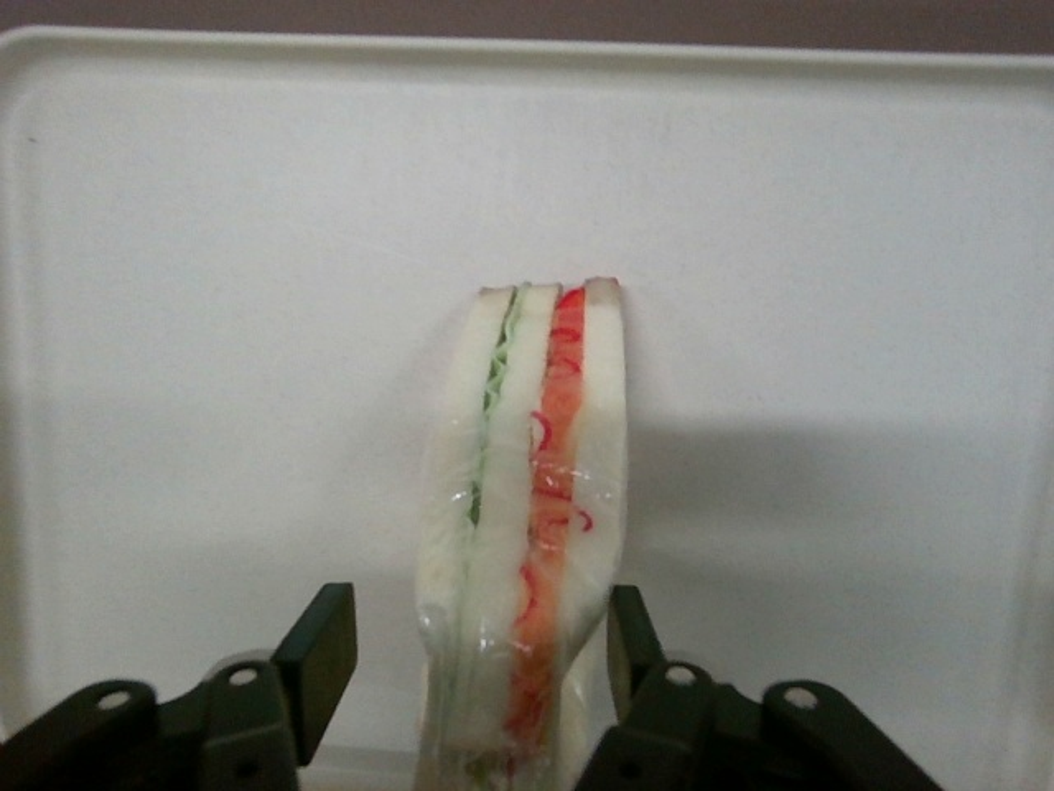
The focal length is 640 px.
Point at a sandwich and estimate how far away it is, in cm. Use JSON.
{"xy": [529, 462], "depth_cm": 15.4}
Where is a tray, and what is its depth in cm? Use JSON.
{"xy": [198, 248], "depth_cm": 21.7}
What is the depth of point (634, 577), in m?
0.22
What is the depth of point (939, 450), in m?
0.21
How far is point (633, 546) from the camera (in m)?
0.22
